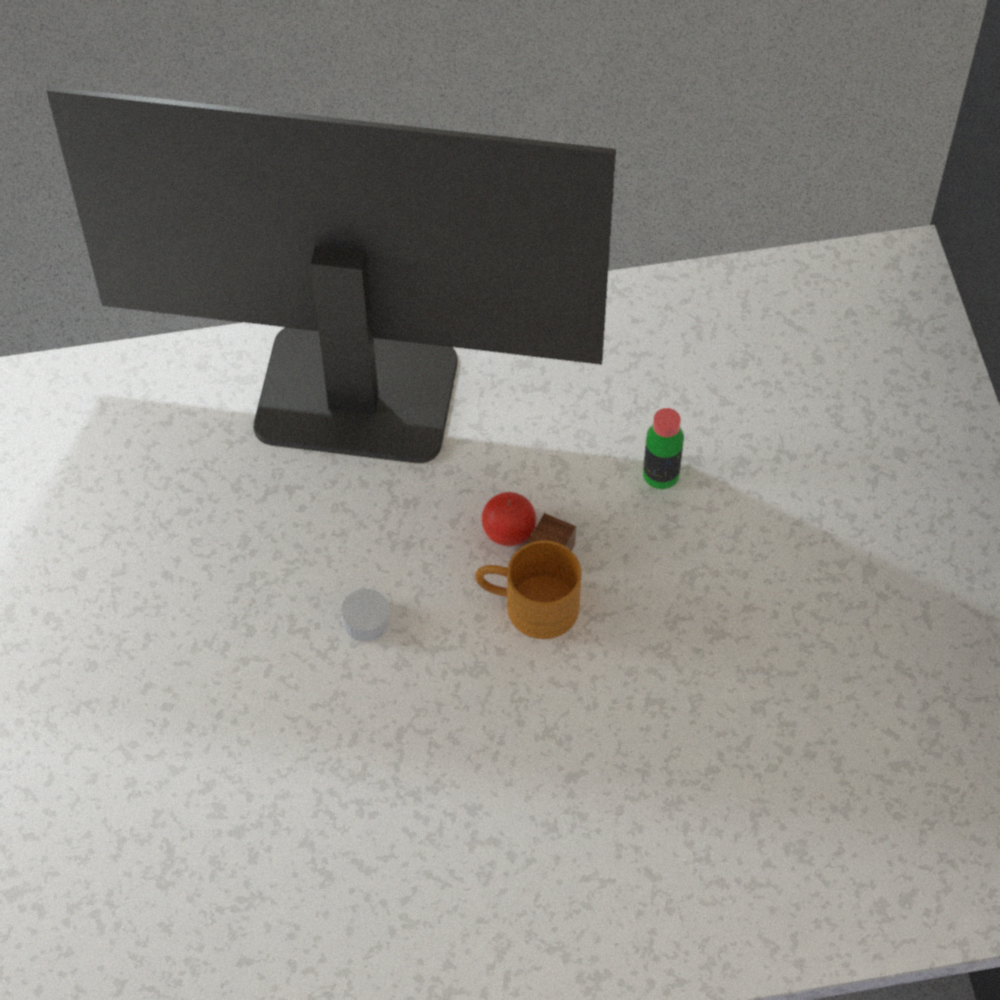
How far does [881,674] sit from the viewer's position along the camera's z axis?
7.727 ft

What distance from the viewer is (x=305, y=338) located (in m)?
2.583

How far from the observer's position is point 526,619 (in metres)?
2.352

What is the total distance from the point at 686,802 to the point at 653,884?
0.098m

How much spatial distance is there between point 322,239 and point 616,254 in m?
1.470

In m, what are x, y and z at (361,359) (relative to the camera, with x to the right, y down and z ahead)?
(-0.154, -0.157, 2.435)

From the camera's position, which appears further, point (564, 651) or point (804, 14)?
point (804, 14)

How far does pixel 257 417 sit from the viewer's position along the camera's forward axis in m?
2.523

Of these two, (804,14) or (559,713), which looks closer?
(559,713)

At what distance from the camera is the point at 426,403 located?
8.311 ft

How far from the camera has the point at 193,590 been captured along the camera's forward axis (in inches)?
95.01

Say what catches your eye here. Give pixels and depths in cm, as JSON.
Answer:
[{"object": "monitor", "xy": [344, 251], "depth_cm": 230.9}, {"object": "bottle", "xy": [663, 450], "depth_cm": 241.5}]

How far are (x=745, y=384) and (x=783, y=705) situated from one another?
16.51 inches

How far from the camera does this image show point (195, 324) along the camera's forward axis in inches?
143.36

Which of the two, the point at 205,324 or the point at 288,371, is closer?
the point at 288,371

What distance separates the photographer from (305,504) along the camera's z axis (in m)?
2.472

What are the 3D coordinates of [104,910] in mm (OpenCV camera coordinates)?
(-401, 416, 2215)
